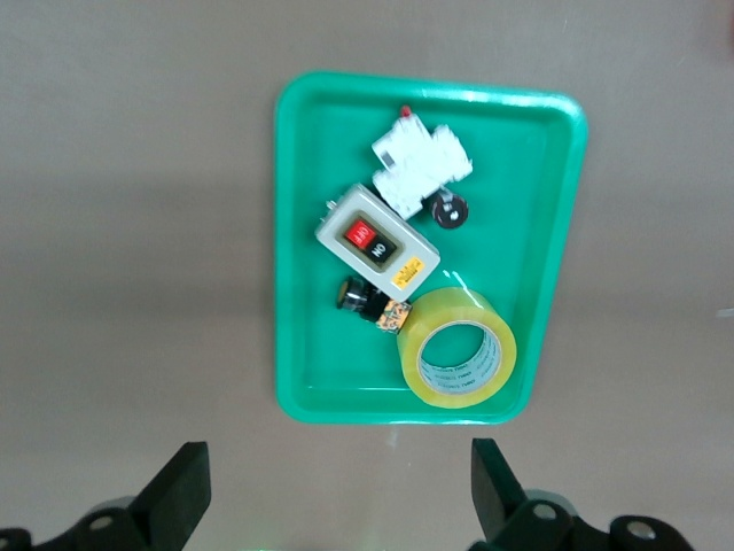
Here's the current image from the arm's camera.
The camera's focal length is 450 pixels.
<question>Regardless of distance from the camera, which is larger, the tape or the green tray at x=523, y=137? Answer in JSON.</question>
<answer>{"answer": "green tray"}</answer>
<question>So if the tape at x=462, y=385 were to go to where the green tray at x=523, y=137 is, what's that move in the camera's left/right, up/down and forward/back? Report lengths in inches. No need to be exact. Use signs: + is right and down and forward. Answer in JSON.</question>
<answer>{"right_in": 2, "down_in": -9, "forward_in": -2}</answer>
